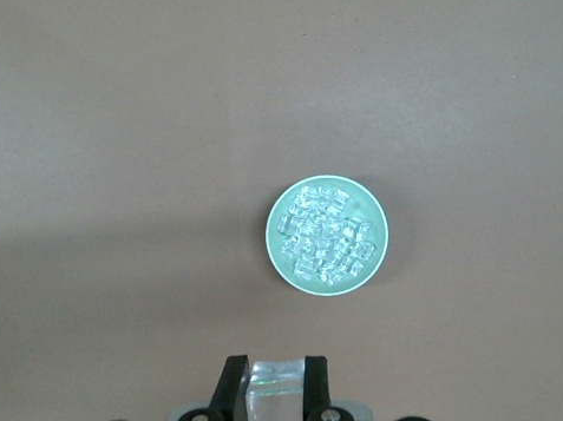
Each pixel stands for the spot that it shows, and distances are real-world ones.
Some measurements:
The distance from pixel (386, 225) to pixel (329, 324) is 15.4 cm.
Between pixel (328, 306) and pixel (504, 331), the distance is 22.2 cm.
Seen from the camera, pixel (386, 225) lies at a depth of 49.4 cm.
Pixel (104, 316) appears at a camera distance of 58.5 cm.
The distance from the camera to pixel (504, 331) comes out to 55.0 cm.
